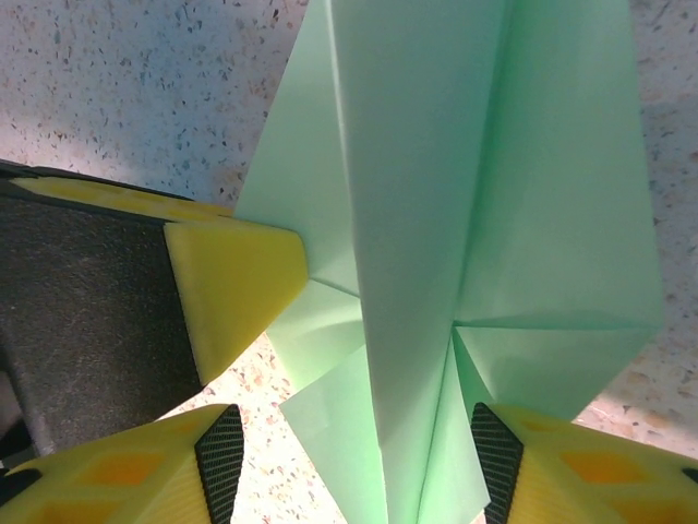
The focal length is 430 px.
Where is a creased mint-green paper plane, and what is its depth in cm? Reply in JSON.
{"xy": [449, 157], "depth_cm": 9.5}
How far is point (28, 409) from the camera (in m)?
0.08
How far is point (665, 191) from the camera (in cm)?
8.6
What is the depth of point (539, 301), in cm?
10.2
